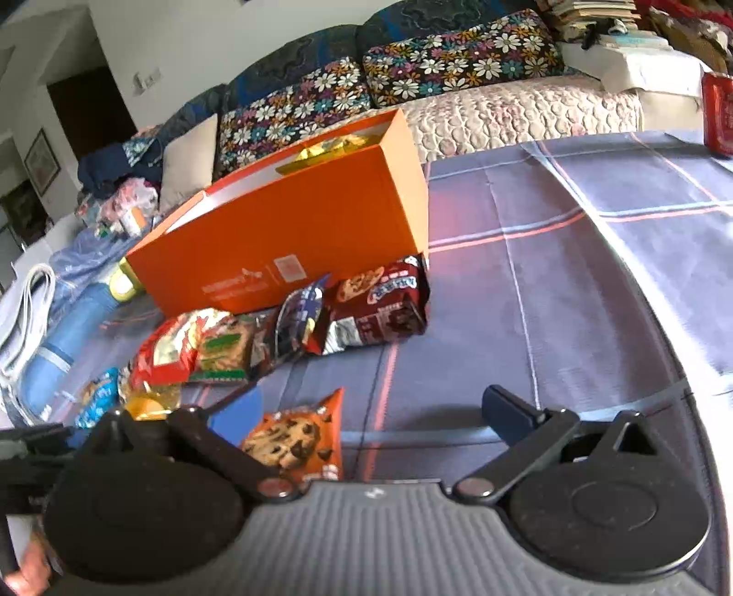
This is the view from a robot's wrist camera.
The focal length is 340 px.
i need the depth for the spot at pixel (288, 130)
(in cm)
118.4
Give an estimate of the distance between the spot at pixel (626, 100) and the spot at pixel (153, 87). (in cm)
241.3
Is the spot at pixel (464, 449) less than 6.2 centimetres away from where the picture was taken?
nope
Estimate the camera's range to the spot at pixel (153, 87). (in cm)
149.2
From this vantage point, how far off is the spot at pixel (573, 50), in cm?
74.1
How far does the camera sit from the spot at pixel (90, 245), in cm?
113.5
